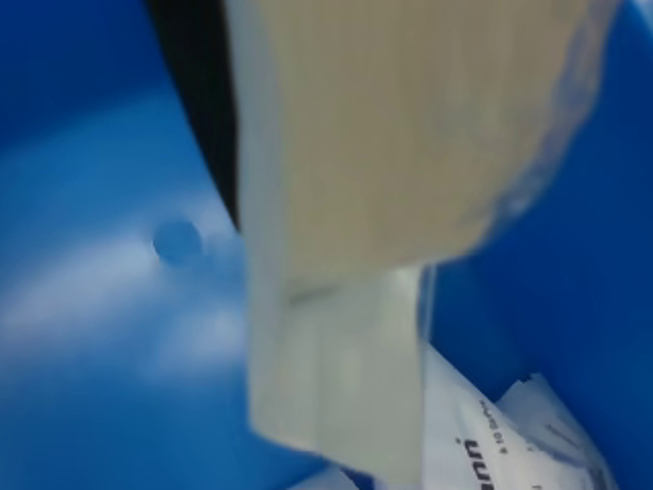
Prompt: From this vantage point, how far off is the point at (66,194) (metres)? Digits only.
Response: 0.299

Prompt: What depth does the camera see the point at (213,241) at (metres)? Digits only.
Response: 0.302

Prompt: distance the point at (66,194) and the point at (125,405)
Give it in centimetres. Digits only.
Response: 5.4

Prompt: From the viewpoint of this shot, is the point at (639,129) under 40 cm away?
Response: yep

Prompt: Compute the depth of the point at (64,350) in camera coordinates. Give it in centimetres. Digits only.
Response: 28.5

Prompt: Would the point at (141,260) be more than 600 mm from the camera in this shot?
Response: nope

